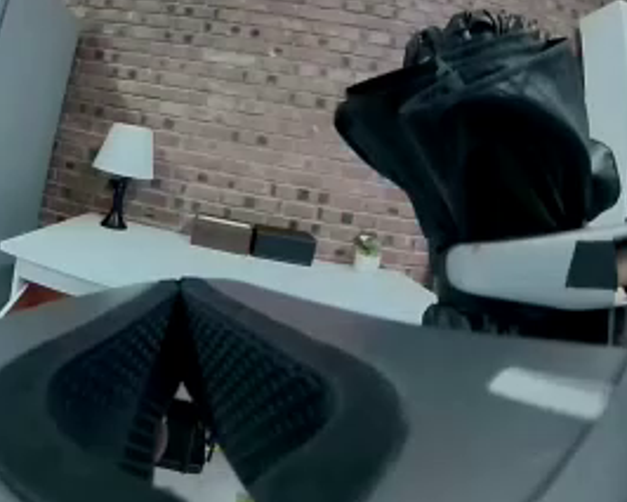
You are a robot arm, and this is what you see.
(1) Which one's nearer, the surface at (288, 53) or the surface at (24, 10)?
A: the surface at (24, 10)
B: the surface at (288, 53)
Solution: A
(2) Which one's nearer, the surface at (102, 234) or the surface at (267, 62)?
A: the surface at (267, 62)
B: the surface at (102, 234)
Solution: B
(3) Which one's nearer, the surface at (338, 45) or the surface at (189, 12)?
A: the surface at (338, 45)
B: the surface at (189, 12)
Solution: B
